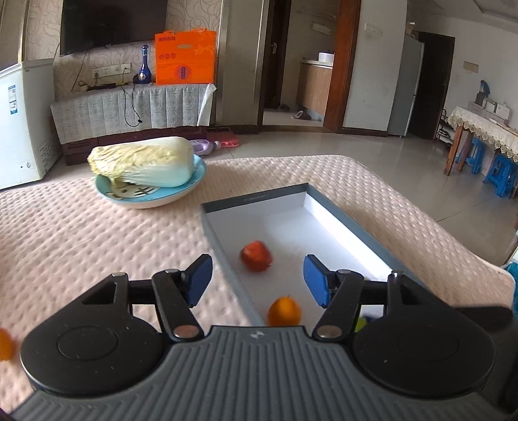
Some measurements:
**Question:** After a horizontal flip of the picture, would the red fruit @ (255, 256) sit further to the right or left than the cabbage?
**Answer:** left

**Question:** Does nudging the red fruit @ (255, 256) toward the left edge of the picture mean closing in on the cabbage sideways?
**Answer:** yes

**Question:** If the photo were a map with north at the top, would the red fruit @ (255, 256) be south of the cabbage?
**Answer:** yes

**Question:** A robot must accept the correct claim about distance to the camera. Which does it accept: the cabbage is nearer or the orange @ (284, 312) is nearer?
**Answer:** the orange is nearer

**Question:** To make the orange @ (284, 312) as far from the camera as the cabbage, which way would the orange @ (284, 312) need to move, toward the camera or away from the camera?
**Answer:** away from the camera

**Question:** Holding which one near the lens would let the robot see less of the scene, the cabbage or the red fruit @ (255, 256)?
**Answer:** the cabbage

